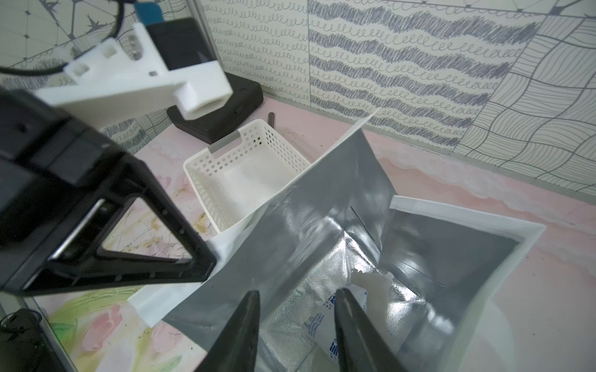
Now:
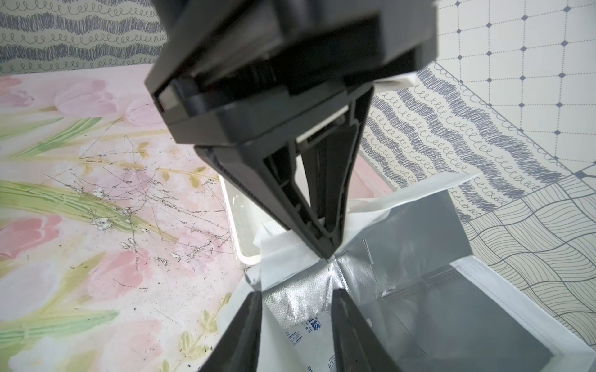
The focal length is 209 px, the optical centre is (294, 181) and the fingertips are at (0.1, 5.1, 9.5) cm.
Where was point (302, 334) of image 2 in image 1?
[324, 313]
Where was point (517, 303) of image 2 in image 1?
[461, 214]
